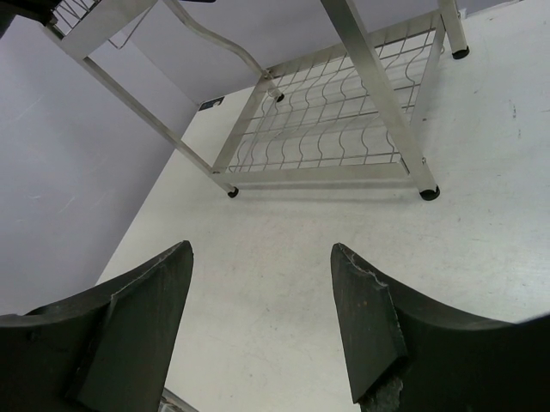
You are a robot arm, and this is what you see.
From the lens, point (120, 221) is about 92.0 cm away.
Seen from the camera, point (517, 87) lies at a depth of 43.1 cm.
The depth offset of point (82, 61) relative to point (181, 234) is -26.7 cm.
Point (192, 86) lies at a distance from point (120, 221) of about 45.8 cm.
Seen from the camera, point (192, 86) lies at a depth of 102.3 cm.
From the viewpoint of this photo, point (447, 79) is 50.9 cm away.
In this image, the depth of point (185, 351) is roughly 53.1 cm.
